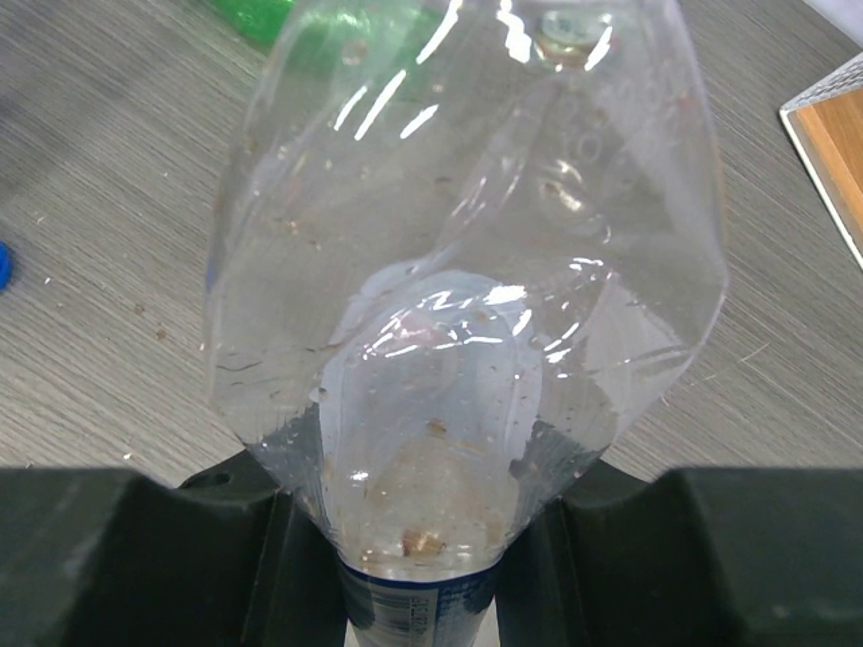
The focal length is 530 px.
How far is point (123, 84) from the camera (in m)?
0.285
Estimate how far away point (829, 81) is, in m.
0.366
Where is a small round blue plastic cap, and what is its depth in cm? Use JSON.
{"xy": [4, 250], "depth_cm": 24.8}
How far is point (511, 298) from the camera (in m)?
0.289
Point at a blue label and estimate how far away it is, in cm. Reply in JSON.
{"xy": [394, 613], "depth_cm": 7.6}
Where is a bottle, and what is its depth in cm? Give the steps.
Location: (465, 268)
Edge pixels: (206, 323), (712, 323)
Span in the image = 712 - 206 = 506 px
True span: about 29.0 cm
Distance from the camera = focal length * true span / span in the image = 530 * 29.0 / 506 = 30.4 cm
